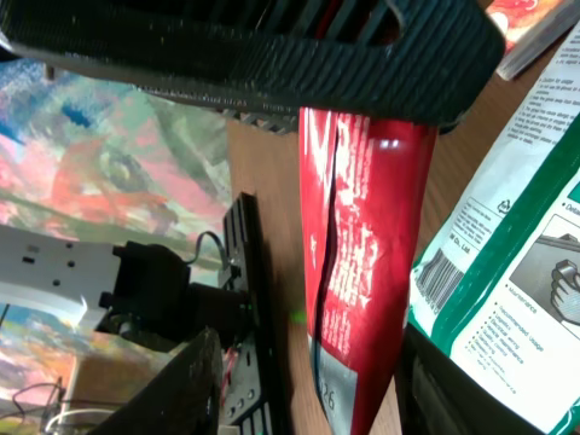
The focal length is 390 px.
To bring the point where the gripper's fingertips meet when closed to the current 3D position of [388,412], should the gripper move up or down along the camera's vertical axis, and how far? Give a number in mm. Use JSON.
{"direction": "down", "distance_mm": 98}

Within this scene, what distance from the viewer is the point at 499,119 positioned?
0.263 metres

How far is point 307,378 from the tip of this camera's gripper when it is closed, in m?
0.275

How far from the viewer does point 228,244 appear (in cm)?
54.9

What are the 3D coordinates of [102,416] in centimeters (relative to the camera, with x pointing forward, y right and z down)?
(129.8, -61.8, 65.5)

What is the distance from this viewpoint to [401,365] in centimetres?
9.0

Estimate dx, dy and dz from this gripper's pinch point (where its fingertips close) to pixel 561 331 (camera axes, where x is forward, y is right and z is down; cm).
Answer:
(6.4, 11.1, 1.3)

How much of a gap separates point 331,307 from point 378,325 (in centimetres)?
1.1

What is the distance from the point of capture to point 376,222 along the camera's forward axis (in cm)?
6.8

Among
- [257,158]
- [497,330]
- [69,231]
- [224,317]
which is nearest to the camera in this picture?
[497,330]

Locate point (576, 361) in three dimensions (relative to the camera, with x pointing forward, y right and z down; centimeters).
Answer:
(15.1, 11.3, 5.7)

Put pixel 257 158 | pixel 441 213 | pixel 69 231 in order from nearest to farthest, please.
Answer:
pixel 441 213 < pixel 257 158 < pixel 69 231

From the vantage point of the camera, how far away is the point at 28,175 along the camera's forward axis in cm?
93.0

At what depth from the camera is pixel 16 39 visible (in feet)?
0.200

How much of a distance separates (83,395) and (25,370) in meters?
0.335

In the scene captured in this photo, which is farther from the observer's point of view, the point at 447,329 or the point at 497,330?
the point at 447,329

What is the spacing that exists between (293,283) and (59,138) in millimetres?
734

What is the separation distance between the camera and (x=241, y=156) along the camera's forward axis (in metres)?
0.687

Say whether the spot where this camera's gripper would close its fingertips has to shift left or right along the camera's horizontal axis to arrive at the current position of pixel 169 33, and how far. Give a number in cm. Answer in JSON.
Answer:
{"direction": "left", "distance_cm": 2.0}

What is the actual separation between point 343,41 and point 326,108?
10mm

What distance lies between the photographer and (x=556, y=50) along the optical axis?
24.2 centimetres

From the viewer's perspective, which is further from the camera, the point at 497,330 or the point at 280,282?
the point at 280,282

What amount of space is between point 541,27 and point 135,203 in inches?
38.52

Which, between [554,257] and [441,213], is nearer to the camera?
[554,257]

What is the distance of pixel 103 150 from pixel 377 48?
976 millimetres

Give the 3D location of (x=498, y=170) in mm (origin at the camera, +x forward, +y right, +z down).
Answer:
(222, 120, -27)

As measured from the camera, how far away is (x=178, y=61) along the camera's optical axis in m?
0.061
